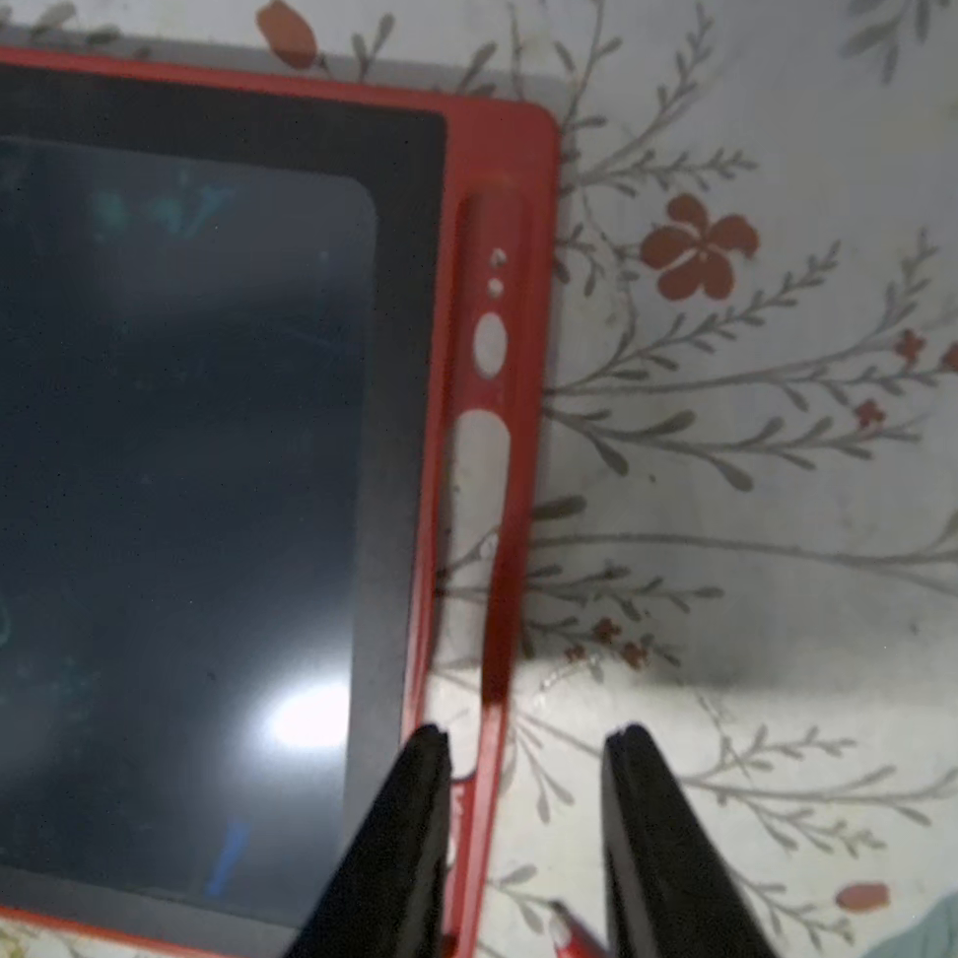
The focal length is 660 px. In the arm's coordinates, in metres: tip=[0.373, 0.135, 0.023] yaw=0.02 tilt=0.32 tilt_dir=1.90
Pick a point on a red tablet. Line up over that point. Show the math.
Red tablet: at (69, 333)
Going straight down, the gripper lands at: (549, 707)
Error right in the picture ≈ -0.073 m
Error up in the picture ≈ 0.055 m
Picture right, in the arm's axes = (cos(yaw), sin(yaw)) = (cos(0.02), sin(0.02)) = (1.000, 0.020)
Picture up, in the arm's axes = (-sin(yaw), cos(yaw)) = (-0.020, 1.000)
Move = error right × picture right + error up × picture up = -0.073 × (1.000, 0.020) + 0.055 × (-0.020, 1.000) = (-0.074, 0.054) m
Target = tip + move = (0.373, 0.135) + (-0.074, 0.054) = (0.299, 0.189) m
Length of the move = √((-0.074)² + 0.054²) = 0.092 m
Lined up to begin with (within 0.02 m)? 0.092 ≥ 0.02, so no
